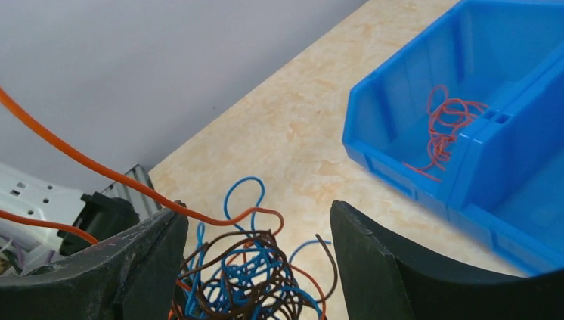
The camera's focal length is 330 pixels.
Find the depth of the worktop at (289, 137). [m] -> 0.561
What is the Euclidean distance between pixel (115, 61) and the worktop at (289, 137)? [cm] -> 36.3
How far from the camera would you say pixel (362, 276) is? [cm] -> 10.5
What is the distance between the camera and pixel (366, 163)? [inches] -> 15.7
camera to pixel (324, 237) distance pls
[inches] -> 15.8
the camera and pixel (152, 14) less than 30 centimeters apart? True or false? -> False
